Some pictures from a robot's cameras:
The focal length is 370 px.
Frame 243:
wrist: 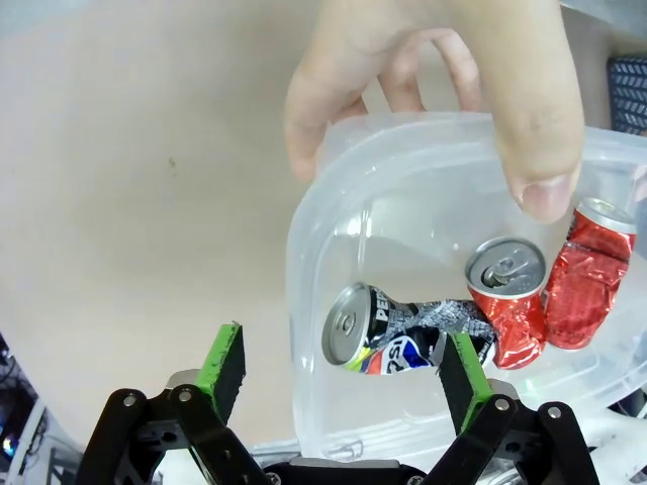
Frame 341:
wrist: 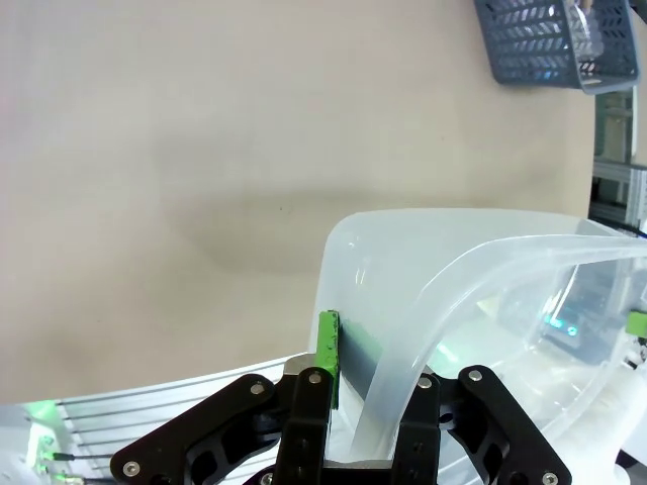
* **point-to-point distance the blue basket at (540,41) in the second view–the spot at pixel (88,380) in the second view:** 56.8 cm
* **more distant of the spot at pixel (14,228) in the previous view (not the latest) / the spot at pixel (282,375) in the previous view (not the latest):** the spot at pixel (282,375) in the previous view (not the latest)
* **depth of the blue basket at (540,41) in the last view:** 28.8 cm
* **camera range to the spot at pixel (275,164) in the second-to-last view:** 33.0 cm
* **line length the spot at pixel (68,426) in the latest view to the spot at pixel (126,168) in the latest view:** 43.6 cm
